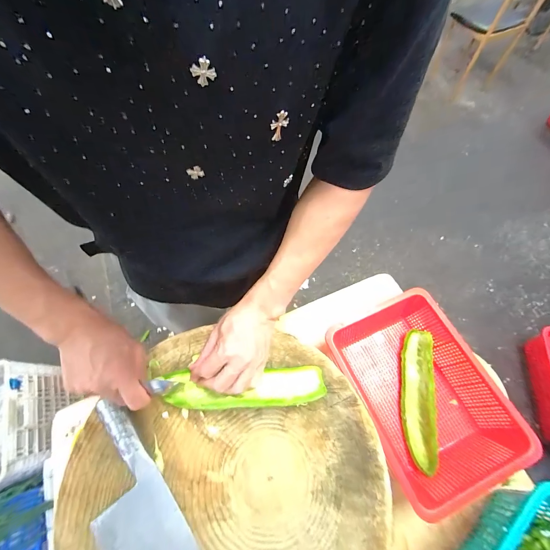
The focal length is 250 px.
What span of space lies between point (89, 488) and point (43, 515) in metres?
0.955

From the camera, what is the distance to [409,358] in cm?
50.6

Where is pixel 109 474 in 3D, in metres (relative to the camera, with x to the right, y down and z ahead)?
(-0.221, 0.267, 0.335)

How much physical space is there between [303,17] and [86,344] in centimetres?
37.4

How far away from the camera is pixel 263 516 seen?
311 millimetres

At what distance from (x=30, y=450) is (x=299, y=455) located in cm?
114.2

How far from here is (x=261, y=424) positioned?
35.4 cm

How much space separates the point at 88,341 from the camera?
0.303 meters

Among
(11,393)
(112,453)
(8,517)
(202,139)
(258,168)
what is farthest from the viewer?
(11,393)

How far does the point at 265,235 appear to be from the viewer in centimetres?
37.7

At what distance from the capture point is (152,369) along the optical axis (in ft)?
1.256

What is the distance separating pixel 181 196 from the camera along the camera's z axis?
27.7cm

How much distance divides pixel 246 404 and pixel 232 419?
0.176 ft

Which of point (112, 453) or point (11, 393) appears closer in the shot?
point (112, 453)

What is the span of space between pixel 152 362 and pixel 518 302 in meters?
1.671

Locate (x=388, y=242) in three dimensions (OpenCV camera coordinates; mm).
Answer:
(689, -191, 1534)

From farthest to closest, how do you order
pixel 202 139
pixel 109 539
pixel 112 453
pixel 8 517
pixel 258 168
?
pixel 8 517
pixel 112 453
pixel 109 539
pixel 258 168
pixel 202 139

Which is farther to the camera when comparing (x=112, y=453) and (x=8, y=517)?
(x=8, y=517)

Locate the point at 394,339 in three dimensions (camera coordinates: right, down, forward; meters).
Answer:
(0.253, 0.139, 0.532)

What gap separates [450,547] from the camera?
0.386m

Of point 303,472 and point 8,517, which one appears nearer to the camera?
point 303,472

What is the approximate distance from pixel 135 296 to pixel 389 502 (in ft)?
1.874

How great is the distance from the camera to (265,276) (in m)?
0.362
